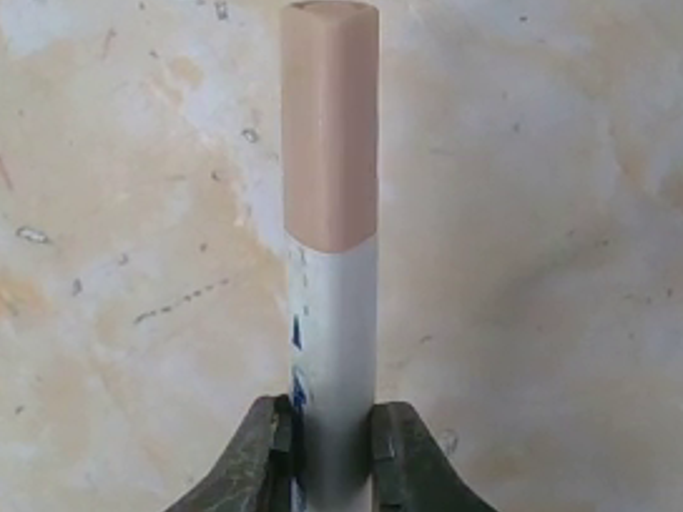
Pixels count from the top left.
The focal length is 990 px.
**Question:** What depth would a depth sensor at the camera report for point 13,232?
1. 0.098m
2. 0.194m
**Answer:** 2.

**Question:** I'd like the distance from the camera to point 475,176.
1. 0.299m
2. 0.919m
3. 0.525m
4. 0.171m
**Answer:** 4.

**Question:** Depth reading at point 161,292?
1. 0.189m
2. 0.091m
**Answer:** 1.

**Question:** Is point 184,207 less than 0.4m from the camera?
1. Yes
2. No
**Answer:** 1.

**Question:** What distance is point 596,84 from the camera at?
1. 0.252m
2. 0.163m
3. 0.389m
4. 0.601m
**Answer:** 2.

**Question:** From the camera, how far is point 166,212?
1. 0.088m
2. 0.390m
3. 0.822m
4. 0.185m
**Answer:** 4.

